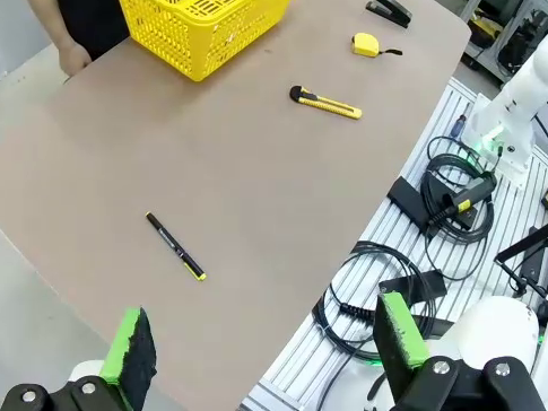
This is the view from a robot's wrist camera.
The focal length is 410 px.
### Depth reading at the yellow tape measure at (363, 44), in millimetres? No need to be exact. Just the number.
843

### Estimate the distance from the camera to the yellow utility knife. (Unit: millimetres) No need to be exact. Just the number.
764

